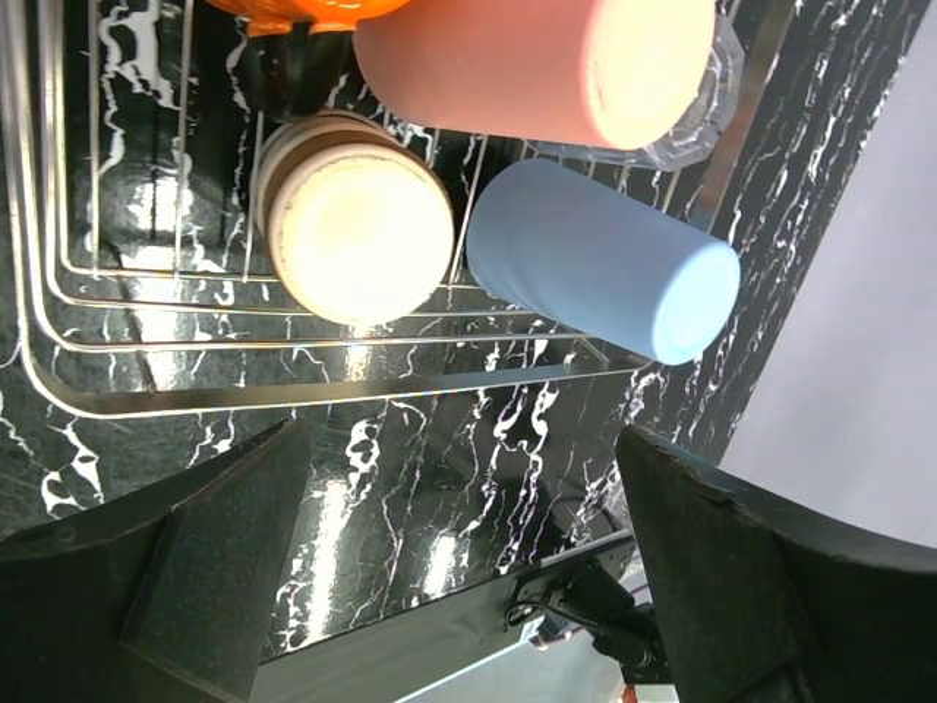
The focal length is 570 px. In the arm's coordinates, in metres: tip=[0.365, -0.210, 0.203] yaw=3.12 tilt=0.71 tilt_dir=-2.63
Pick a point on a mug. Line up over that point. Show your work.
Mug: at (295, 59)
Going straight down, the gripper lands at: (319, 307)
Error right in the picture ≈ 0.009 m (measured in the arm's xy plane; from this camera angle, the point appears left of the landing spot)
Error up in the picture ≈ 0.082 m
Picture right, in the arm's axes = (cos(yaw), sin(yaw)) = (cos(3.12), sin(3.12)) = (-1.000, 0.022)
Picture up, in the arm's axes = (-sin(yaw), cos(yaw)) = (-0.022, -1.000)
Move = error right * picture right + error up * picture up = 0.009 * (-1.000, 0.022) + 0.082 * (-0.022, -1.000) = (-0.011, -0.082) m
New position = tip + move = (0.365, -0.210) + (-0.011, -0.082) = (0.354, -0.292) m
Distance to move = sqrt((-0.011)^2 + (-0.082)^2) = 0.083 m
Lined up already (within 0.02 m)? 0.083 >= 0.02, so no
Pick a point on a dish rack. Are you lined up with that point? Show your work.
Dish rack: at (151, 315)
Going straight down, the gripper lands at: (319, 307)
Error right in the picture ≈ -0.046 m
Error up in the picture ≈ -0.029 m
Picture right, in the arm's axes = (cos(yaw), sin(yaw)) = (cos(3.12), sin(3.12)) = (-1.000, 0.022)
Picture up, in the arm's axes = (-sin(yaw), cos(yaw)) = (-0.022, -1.000)
Move = error right * picture right + error up * picture up = -0.046 * (-1.000, 0.022) + (-0.029) * (-0.022, -1.000) = (0.047, 0.028) m
New position = tip + move = (0.365, -0.210) + (0.047, 0.028) = (0.412, -0.182) m
Distance to move = sqrt(0.047^2 + 0.028^2) = 0.055 m
Lined up (within 0.02 m)? 0.055 >= 0.02, so no
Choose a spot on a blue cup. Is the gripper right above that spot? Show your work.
Blue cup: at (564, 248)
Going straight down, the gripper lands at: (319, 307)
Error right in the picture ≈ 0.126 m
Error up in the picture ≈ -0.001 m
Picture right, in the arm's axes = (cos(yaw), sin(yaw)) = (cos(3.12), sin(3.12)) = (-1.000, 0.022)
Picture up, in the arm's axes = (-sin(yaw), cos(yaw)) = (-0.022, -1.000)
Move = error right * picture right + error up * picture up = 0.126 * (-1.000, 0.022) + (-0.001) * (-0.022, -1.000) = (-0.126, 0.004) m
New position = tip + move = (0.365, -0.210) + (-0.126, 0.004) = (0.239, -0.206) m
Distance to move = sqrt((-0.126)^2 + 0.004^2) = 0.126 m
Lined up (within 0.02 m)? 0.126 >= 0.02, so no
